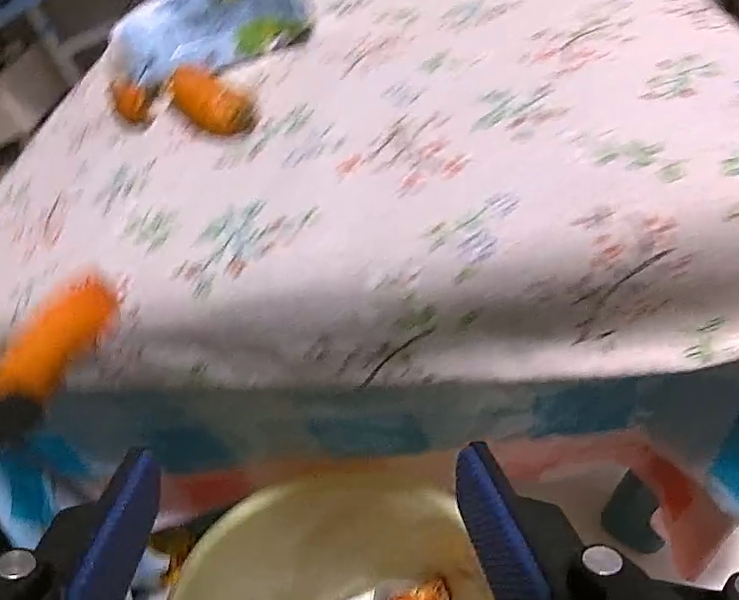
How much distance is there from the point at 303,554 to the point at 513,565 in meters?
0.337

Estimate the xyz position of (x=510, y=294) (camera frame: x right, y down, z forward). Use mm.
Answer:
(45, -2, 172)

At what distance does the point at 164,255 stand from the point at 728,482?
0.946 ft

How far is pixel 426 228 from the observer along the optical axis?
0.179 m

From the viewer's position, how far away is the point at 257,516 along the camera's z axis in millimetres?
317

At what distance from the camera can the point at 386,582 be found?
0.471m

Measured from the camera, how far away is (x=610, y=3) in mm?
267

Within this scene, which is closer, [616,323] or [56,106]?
[616,323]

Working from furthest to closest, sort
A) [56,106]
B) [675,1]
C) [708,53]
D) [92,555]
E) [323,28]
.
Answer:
[56,106]
[323,28]
[675,1]
[708,53]
[92,555]

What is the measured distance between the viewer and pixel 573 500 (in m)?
0.497

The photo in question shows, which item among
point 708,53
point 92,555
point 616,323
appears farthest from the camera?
point 708,53

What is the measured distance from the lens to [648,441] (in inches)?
10.36

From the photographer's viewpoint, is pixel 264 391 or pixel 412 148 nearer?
pixel 412 148

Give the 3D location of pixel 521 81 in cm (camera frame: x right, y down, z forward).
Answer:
(7.1, -9.9, 23.0)

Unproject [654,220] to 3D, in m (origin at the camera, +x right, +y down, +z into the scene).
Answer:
(0.092, -0.026, 0.157)

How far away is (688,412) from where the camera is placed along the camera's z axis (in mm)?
235

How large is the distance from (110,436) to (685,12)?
41.7 centimetres

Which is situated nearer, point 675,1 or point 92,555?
point 92,555

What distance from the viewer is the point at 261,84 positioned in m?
0.303

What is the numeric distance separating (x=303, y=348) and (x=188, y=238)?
67 millimetres

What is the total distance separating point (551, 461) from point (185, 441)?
0.226 metres

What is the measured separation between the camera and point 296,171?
0.741ft

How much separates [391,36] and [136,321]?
22.3 centimetres
